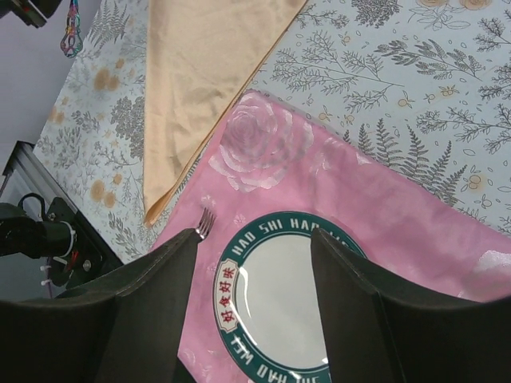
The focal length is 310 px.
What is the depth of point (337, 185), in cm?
34.1
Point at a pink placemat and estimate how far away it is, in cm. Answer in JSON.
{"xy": [268, 161], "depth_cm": 39.1}
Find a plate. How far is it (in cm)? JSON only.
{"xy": [265, 301], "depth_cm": 37.2}
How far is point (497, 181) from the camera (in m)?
0.29
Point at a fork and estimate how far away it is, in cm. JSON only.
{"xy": [208, 219], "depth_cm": 43.2}
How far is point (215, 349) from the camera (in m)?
0.40
